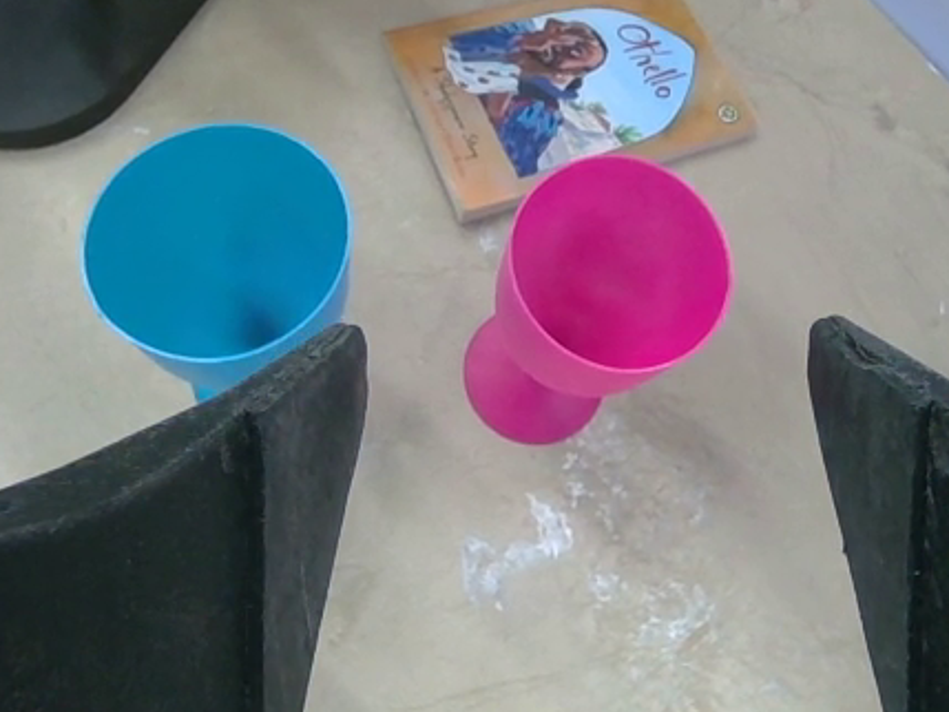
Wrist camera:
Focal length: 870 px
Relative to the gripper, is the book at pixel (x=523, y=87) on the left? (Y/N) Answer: Y
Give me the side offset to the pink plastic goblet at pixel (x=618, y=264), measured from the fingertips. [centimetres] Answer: right by 1.5 cm
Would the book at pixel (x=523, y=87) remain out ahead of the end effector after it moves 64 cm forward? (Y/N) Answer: N
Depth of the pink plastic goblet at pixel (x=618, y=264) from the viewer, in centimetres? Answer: 37.5 cm
